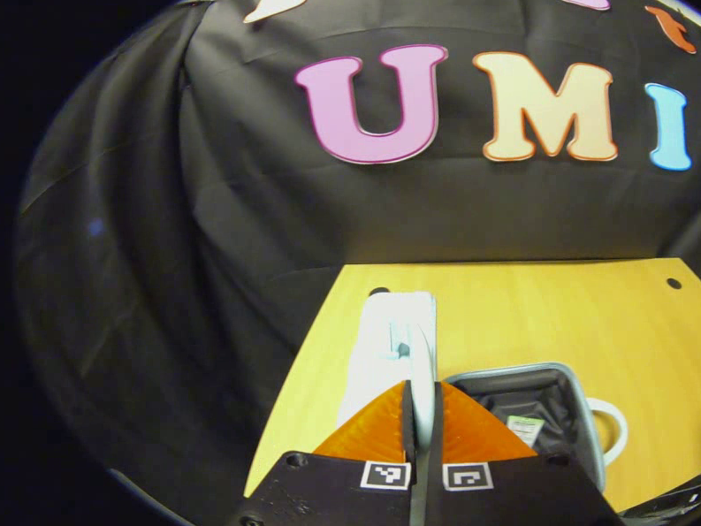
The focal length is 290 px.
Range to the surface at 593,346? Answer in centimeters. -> 38.6 cm
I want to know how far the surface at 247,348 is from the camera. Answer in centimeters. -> 93.0 cm
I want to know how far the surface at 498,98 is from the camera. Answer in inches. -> 16.6 in
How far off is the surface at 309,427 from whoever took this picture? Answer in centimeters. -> 43.2 cm
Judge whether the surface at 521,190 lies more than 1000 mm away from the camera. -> No
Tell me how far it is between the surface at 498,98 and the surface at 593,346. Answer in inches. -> 24.4 in
